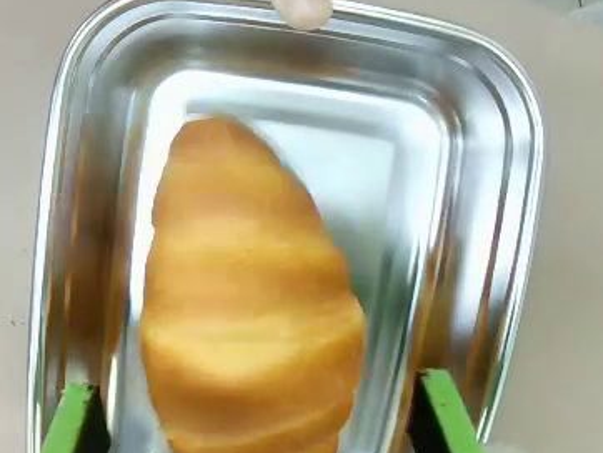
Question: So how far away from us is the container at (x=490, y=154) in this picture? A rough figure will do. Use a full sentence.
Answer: Seen from the camera, the container at (x=490, y=154) lies at a depth of 7 inches.

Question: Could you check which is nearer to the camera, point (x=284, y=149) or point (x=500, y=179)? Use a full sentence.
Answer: In this photo, of point (x=284, y=149) and point (x=500, y=179), the one closer to the camera is point (x=500, y=179).

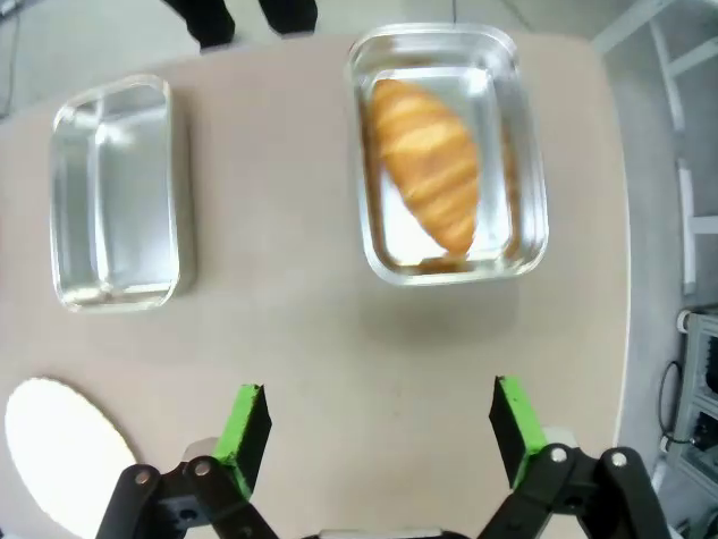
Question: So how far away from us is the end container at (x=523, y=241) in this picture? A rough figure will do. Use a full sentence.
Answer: Seen from the camera, the end container at (x=523, y=241) lies at a depth of 12 inches.

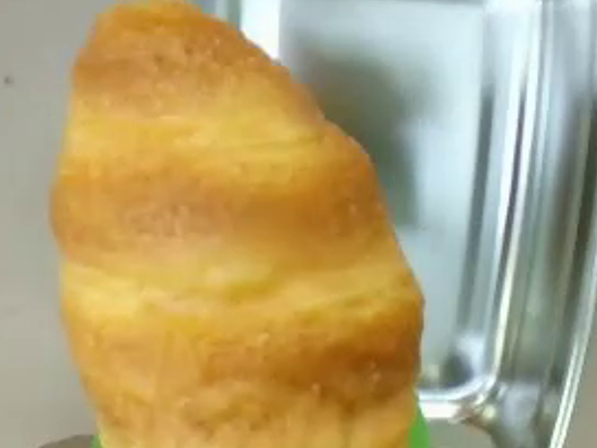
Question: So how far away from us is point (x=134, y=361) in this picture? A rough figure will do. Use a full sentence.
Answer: Seen from the camera, point (x=134, y=361) lies at a depth of 4 inches.

